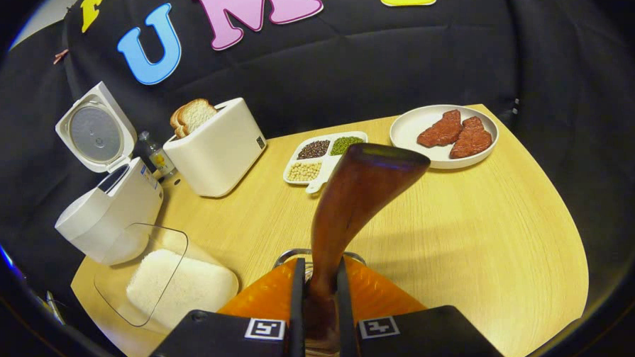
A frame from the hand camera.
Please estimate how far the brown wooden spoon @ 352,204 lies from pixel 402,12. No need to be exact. 24 inches
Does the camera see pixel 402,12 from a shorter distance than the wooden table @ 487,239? no
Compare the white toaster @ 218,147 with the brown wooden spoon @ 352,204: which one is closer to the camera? the brown wooden spoon
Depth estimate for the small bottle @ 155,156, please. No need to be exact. 24 inches
